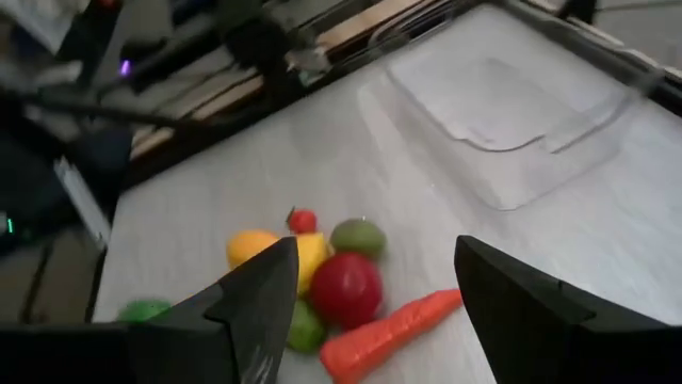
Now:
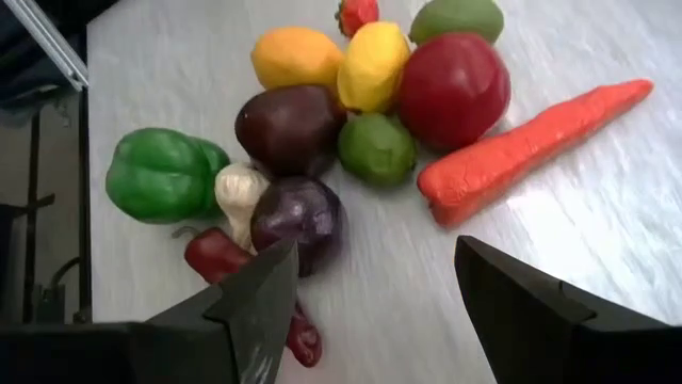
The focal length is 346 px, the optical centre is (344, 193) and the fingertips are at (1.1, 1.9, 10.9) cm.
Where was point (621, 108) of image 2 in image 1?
[449, 307]
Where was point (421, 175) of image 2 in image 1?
[322, 350]
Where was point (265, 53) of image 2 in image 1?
[233, 251]
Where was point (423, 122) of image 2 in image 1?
[325, 310]
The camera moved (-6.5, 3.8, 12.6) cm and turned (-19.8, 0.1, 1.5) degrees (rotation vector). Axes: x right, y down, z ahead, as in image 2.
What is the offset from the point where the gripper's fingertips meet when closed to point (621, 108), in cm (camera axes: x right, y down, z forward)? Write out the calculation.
Match in image 1: (449, 307)
Lens distortion: small
With the camera's turn undone = (449, 307) rotated by (19.8, -0.1, -1.5) degrees = (445, 181)
Shift in x = 445 − 621 = -176 px
Pixels from centre = 445 − 344 = 101 px
Depth = (focal length × move right − pixels from centre × move ahead) ÷ shift = (346 × (-6.5) − 101 × 12.6) ÷ (-176) = (-2249 − 1272.6) ÷ (-176) = -3521.6 ÷ (-176) = 20.0 cm
Right of the camera ≈ 16.3 cm
Down from the camera ≈ -5.0 cm
From the fingertips = (right, down, depth) − fingertips = (16.3, -5.0, 20.0) − (1.1, 1.9, 10.9) = (15.2, -6.9, 9.1) cm
Between the fingers? no
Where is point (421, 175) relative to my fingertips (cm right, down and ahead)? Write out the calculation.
Match in image 1: (322, 350)
Lens distortion: small
With the camera's turn undone = (322, 350) rotated by (19.8, -0.1, -1.5) degrees = (326, 221)
Shift in x = 326 − 421 = -95 px
Pixels from centre = 326 − 344 = -18 px
Depth = (focal length × move right − pixels from centre × move ahead) ÷ shift = (346 × (-6.5) − (-18) × 12.6) ÷ (-95) = (-2249 − (-226.8)) ÷ (-95) = -2022.2 ÷ (-95) = 21.3 cm
Right of the camera = (x − centre x) × depth ÷ focal length = (421 − 344) × 21.3 ÷ 346 = 4.7 cm
Down from the camera = (y − centre y) × depth ÷ focal length = (175 − 193) × 21.3 ÷ 346 = -1.1 cm
From the fingertips = (right, down, depth) − fingertips = (4.7, -1.1, 21.3) − (1.1, 1.9, 10.9) = (3.6, -3.0, 10.4) cm
Between the fingers? no
